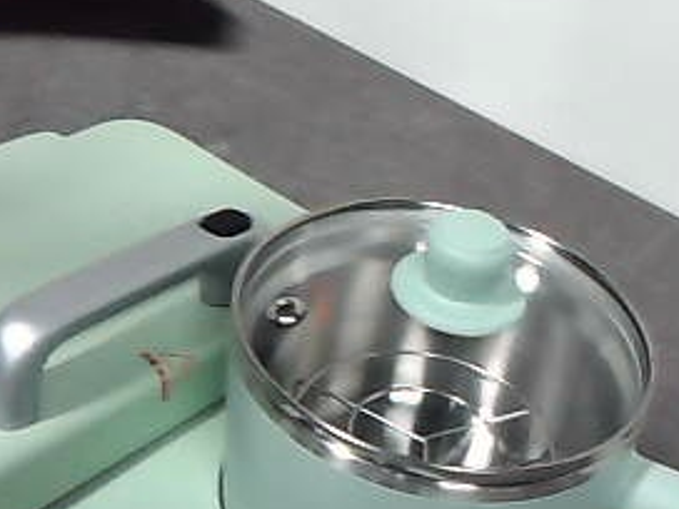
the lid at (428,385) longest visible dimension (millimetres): 152
